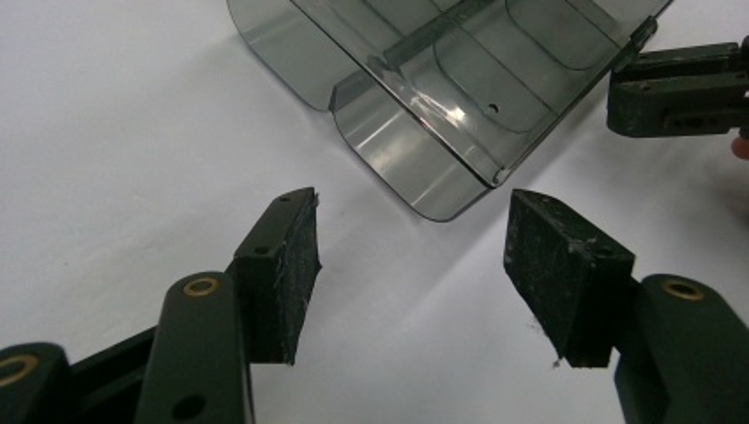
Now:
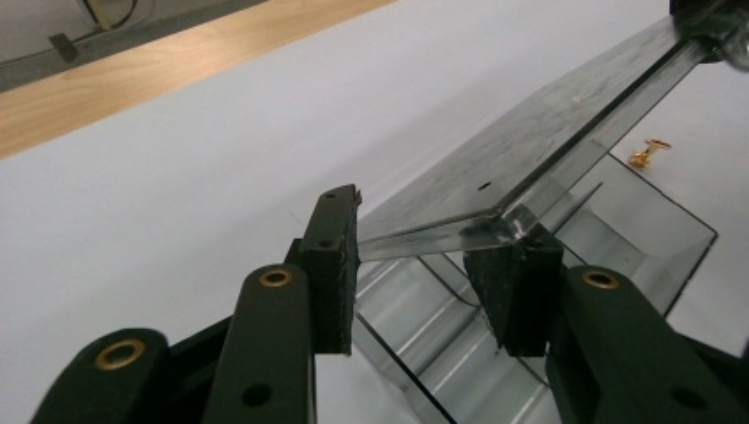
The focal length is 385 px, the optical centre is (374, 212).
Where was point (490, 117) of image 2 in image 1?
out of view
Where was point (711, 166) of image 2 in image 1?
out of view
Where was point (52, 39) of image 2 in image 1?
out of view
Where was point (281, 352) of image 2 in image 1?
on the gripper
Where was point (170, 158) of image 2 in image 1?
out of view
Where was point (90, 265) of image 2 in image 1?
out of view
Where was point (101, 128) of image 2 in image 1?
out of view
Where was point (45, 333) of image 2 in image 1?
out of view
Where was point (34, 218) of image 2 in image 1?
out of view
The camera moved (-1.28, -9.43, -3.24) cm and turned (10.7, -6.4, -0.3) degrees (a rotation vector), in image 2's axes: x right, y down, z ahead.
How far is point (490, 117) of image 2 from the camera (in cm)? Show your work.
Same point in image 1: out of view, so can't triangulate
Depth by eye ≈ 30.1 cm
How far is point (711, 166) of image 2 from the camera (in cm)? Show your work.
Same point in image 1: out of view, so can't triangulate
Depth by eye ≈ 30.2 cm
